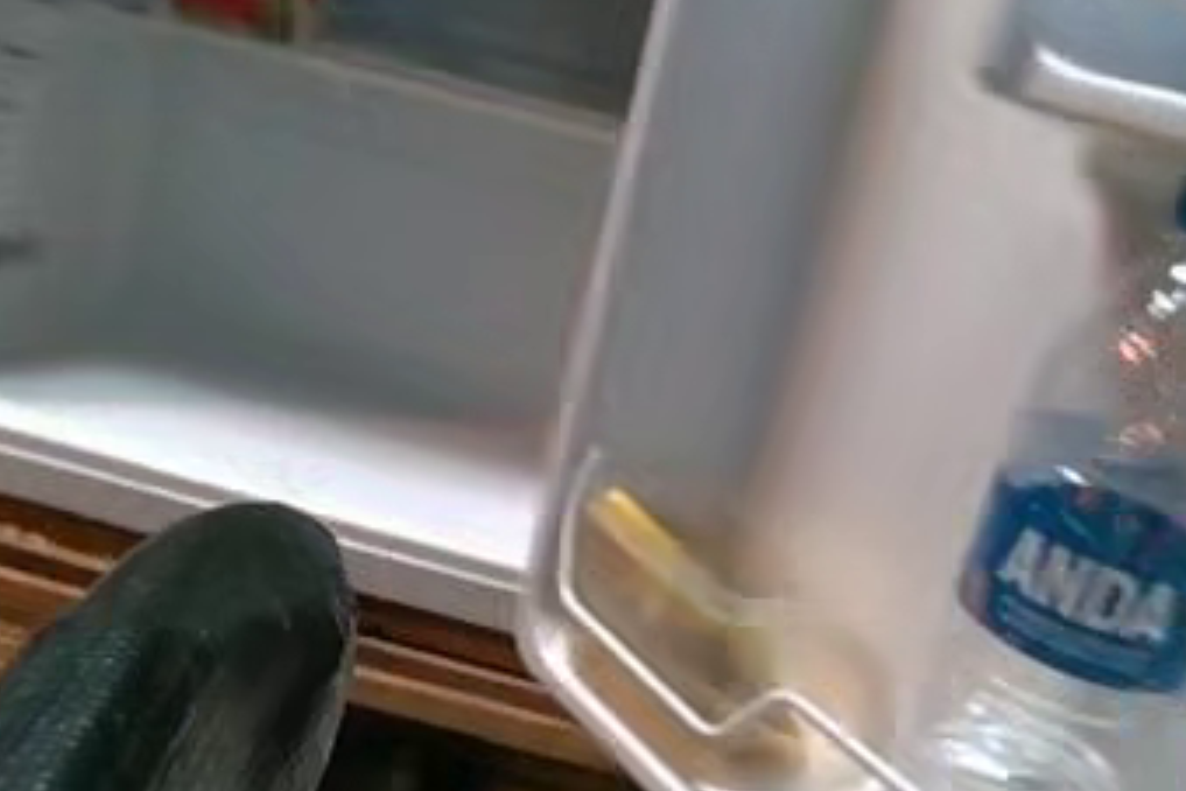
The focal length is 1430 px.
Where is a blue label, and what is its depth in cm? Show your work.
Position in the image: (1079, 579)
Edges: (1063, 669), (1122, 493)
Span in the image = √((1122 - 1063)² + (669 - 493)²) = 186 px
Real span ≈ 4.1 cm
Depth = focal length · real span / span in the image = 1430 · 4.1 / 186 = 31.5 cm
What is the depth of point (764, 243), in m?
0.44
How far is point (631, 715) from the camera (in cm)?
43.2
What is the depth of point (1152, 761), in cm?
31.8
